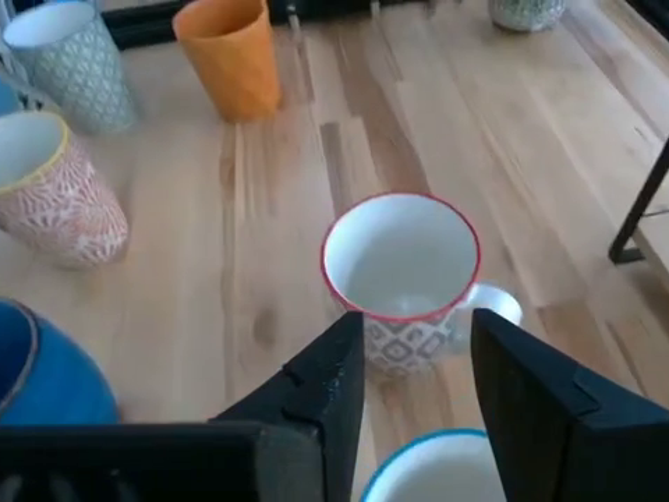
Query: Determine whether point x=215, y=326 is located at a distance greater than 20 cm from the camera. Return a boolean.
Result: True
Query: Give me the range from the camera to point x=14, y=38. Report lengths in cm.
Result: 44.3 cm.
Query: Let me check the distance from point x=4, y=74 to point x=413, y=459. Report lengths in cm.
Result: 51.2 cm.
